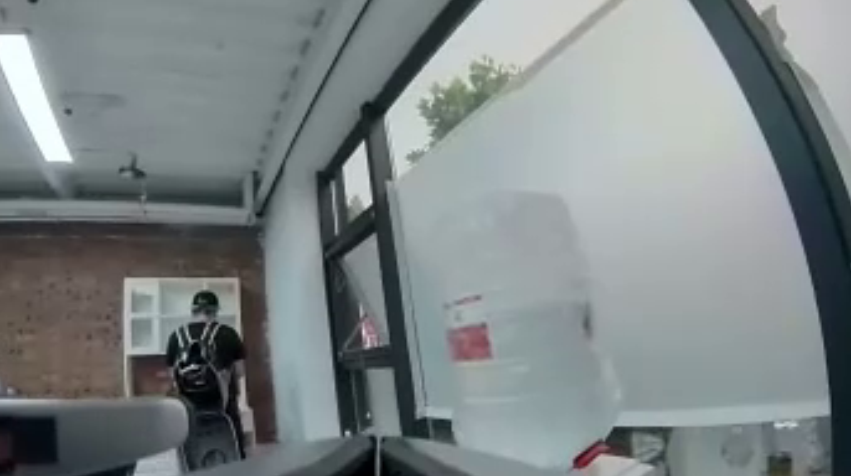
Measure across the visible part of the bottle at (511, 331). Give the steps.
Actual span ≈ 22.3 cm
Endpoints: (448, 336), (591, 325)
Span in the image = √((591 - 448)² + (336 - 325)²) = 143 px
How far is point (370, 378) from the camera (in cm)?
253.2
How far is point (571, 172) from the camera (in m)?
1.094
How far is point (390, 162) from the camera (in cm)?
213.2
